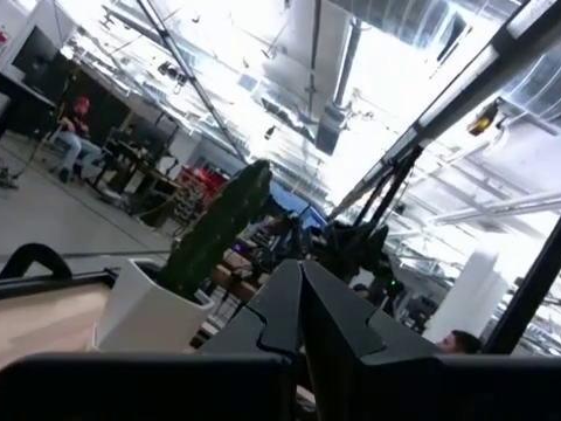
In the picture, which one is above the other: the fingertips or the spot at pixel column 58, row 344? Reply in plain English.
In the picture, the fingertips are above the spot at pixel column 58, row 344.
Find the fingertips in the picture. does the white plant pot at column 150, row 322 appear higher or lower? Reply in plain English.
In the picture, the white plant pot at column 150, row 322 appears lower than the fingertips.
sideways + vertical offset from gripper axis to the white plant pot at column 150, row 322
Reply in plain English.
Just 17.3 centimetres to the left and 25.3 centimetres down.
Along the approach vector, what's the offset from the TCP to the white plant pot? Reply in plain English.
32.8 centimetres more.
